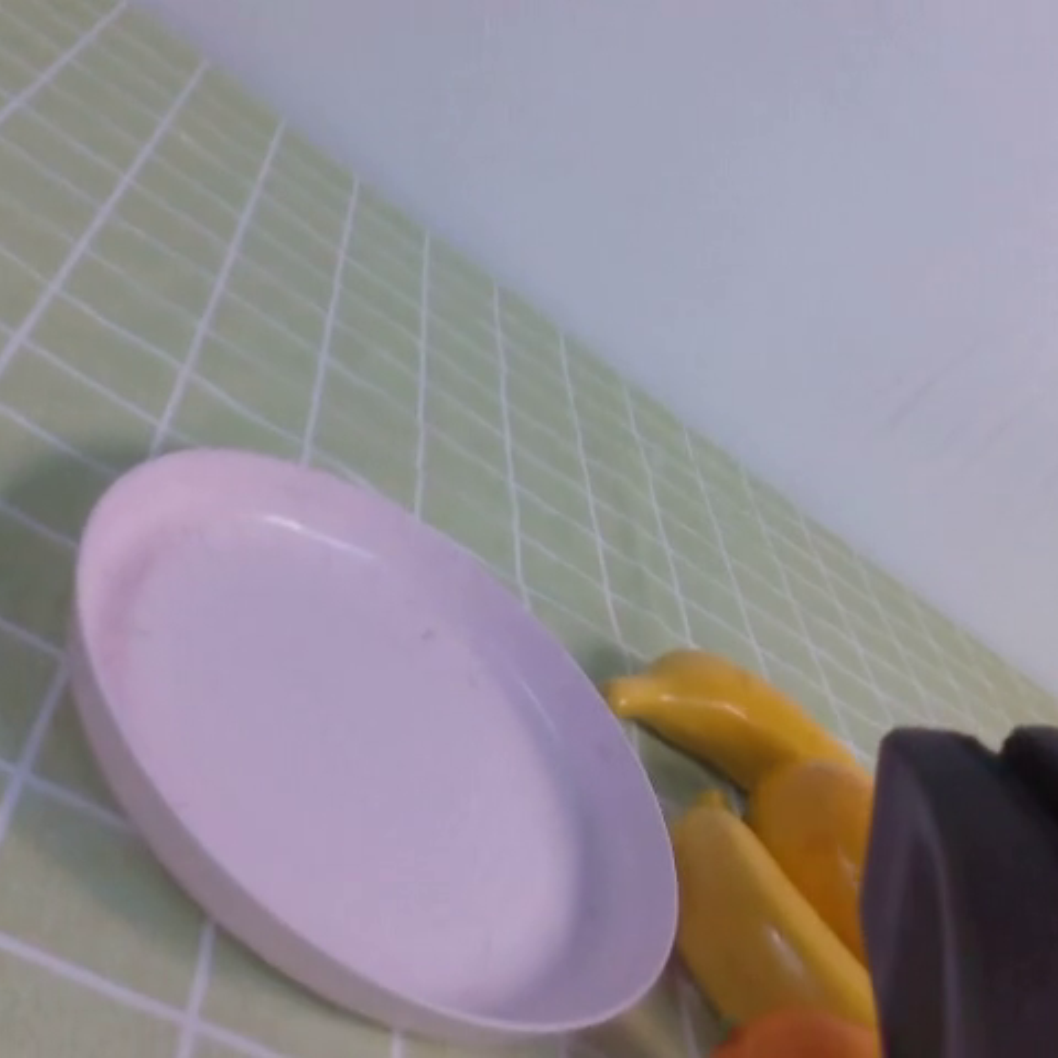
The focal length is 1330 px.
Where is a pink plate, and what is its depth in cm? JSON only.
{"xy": [355, 739], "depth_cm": 34.6}
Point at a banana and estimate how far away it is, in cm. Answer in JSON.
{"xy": [717, 710], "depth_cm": 47.0}
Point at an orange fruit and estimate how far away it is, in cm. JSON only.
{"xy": [821, 827], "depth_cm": 41.1}
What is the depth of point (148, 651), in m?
0.32
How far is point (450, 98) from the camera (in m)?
0.69
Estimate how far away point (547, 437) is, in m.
0.61
